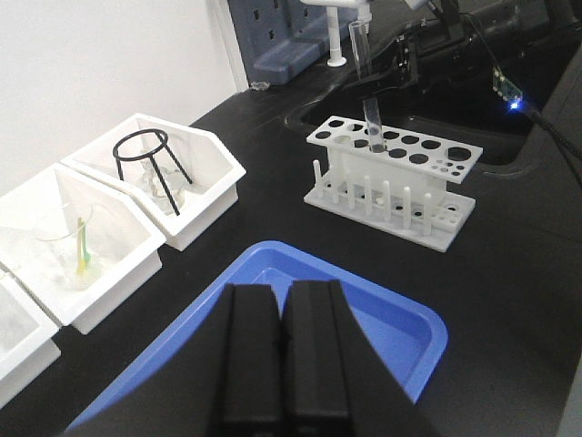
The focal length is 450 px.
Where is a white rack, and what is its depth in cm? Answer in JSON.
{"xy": [393, 191], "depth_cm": 59.4}
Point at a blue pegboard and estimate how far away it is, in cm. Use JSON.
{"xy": [282, 34], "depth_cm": 104.5}
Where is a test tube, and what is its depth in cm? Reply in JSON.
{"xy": [360, 45], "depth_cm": 49.0}
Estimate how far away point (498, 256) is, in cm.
54.5
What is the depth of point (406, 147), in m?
0.582
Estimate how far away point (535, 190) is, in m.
0.616
